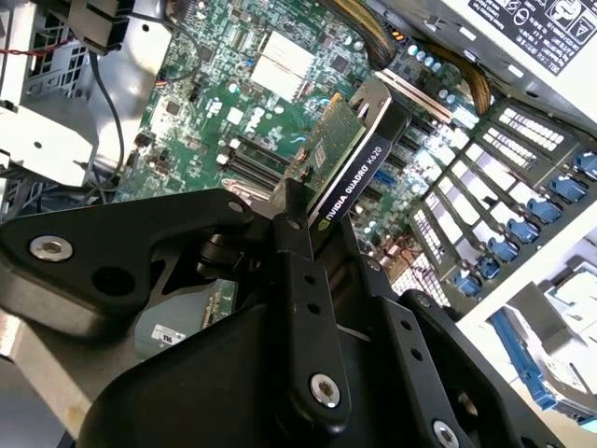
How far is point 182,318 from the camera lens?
374mm

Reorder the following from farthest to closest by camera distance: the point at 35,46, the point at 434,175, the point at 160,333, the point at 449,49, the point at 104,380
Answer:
the point at 434,175 > the point at 160,333 > the point at 449,49 > the point at 35,46 > the point at 104,380

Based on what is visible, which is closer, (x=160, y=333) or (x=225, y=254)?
(x=225, y=254)

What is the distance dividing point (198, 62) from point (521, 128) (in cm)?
28.2

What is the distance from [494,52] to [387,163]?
17.1 cm

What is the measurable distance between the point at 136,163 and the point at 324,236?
0.297 metres

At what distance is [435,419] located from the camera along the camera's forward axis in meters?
0.066

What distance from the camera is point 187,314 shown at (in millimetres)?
381

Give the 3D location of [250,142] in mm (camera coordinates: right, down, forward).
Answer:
(-46, -79, 359)

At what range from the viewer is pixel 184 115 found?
345 millimetres

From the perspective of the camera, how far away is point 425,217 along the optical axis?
14.77 inches

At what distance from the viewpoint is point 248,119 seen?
348 mm

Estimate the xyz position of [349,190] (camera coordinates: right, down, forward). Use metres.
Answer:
(0.018, -0.011, 0.129)

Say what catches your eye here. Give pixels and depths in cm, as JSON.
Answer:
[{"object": "gpu", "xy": [351, 155], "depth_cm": 12.5}]

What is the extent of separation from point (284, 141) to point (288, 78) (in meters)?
0.059

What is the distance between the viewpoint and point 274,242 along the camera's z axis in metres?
0.104

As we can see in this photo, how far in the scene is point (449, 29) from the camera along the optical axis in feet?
0.751
